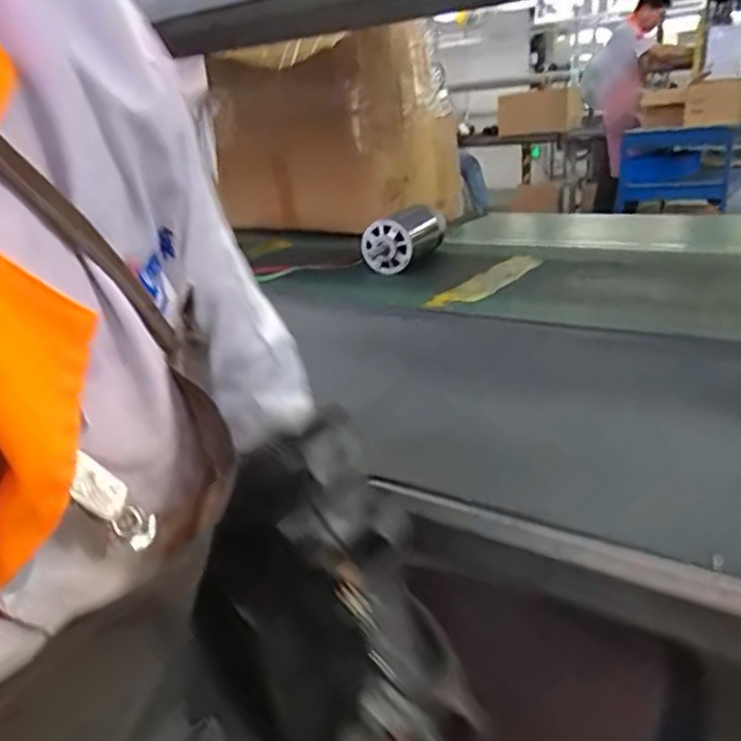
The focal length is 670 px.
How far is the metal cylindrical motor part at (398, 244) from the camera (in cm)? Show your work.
Endpoints: (367, 266), (441, 214)
True size ≈ 14.4 cm
Apparent size = sqrt((441 - 367)^2 + (266 - 214)^2) = 90 px
Depth = focal length * true size / apparent size = 670 * 14.4 / 90 = 107.2 cm
